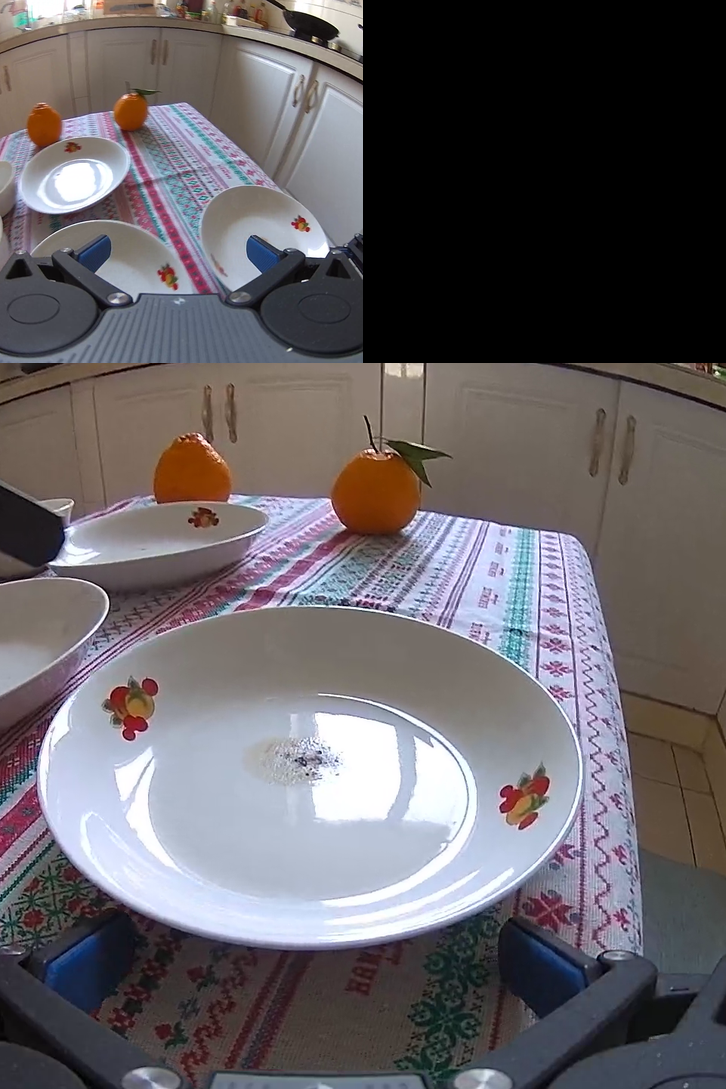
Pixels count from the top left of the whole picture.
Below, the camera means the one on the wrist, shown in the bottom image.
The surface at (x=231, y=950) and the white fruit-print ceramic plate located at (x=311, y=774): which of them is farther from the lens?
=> The white fruit-print ceramic plate located at (x=311, y=774)
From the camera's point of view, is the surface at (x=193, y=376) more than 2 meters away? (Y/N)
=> N
